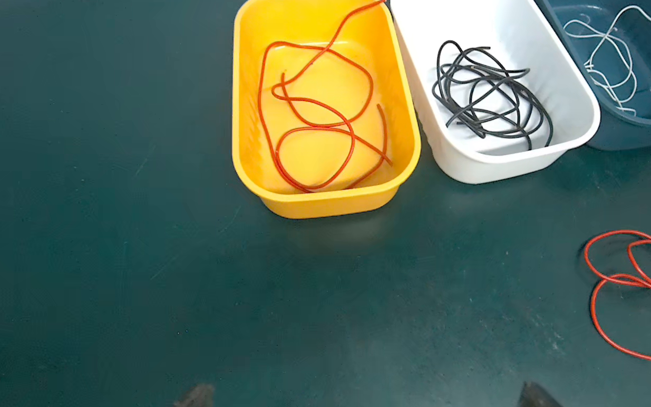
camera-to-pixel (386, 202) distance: 13.2in
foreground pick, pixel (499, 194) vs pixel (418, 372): pixel (418, 372)
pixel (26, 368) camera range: 12.2in
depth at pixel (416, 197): 14.1in
